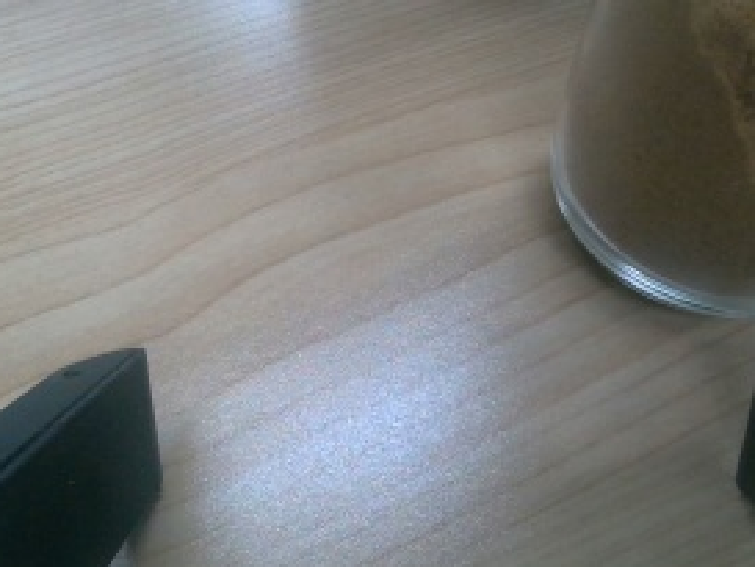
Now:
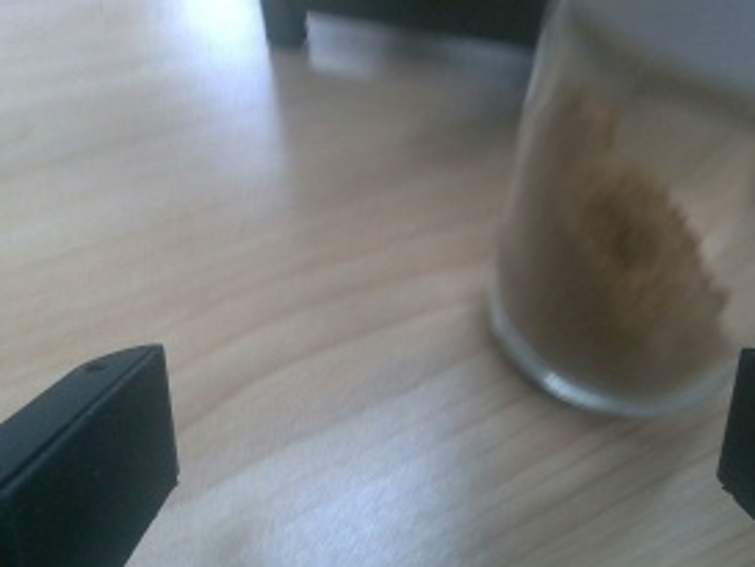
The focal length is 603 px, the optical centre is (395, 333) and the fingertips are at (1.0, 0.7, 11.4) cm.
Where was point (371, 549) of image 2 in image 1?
[405, 474]
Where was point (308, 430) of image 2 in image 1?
[326, 331]
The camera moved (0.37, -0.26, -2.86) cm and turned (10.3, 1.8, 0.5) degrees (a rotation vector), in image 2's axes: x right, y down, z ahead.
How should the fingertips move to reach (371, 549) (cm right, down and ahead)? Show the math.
Same point in image 1: (405, 474)
Lens distortion: small
Without the rotation = (405, 474) rotated by (-10.3, -1.8, -0.5) degrees = (388, 595)
Shift in y = 595 - 549 = 46 px
Pixels from centre = 595 - 333 = 262 px
Depth = (focal length * move down - pixels from centre * move ahead) / shift = (603 * (-0.26) - 262 * (-2.86)) / 46 = (-156.78 - (-749.32)) / 46 = 592.54 / 46 = 12.9 cm
Right of the camera = (x - centre x) * depth / focal length = (371 - 395) * 12.9 / 603 = -0.5 cm
Down from the camera = (y - centre y) * depth / focal length = (549 - 333) * 12.9 / 603 = 4.6 cm
Offset = (right, down, depth) - fingertips = (-0.5, 4.6, 12.9) - (1.0, 0.7, 11.4) = (-1.5, 3.9, 1.5) cm
Would closing now pinch that exact spot? no
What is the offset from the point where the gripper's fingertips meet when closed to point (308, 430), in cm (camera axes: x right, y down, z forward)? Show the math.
Same point in image 1: (326, 331)
Lens distortion: small
Without the rotation = (326, 331) rotated by (-10.3, -1.8, -0.5) degrees = (306, 441)
Shift in y = 441 - 430 = 11 px
Pixels from centre = 441 - 333 = 108 px
Depth = (focal length * move down - pixels from centre * move ahead) / shift = (603 * (-0.26) - 108 * (-2.86)) / 11 = (-156.78 - (-308.88)) / 11 = 152.1 / 11 = 13.8 cm
Right of the camera = (x - centre x) * depth / focal length = (308 - 395) * 13.8 / 603 = -2.0 cm
Down from the camera = (y - centre y) * depth / focal length = (430 - 333) * 13.8 / 603 = 2.2 cm
Offset = (right, down, depth) - fingertips = (-2.0, 2.2, 13.8) - (1.0, 0.7, 11.4) = (-3.0, 1.5, 2.4) cm
Would closing now pinch that exact spot? no
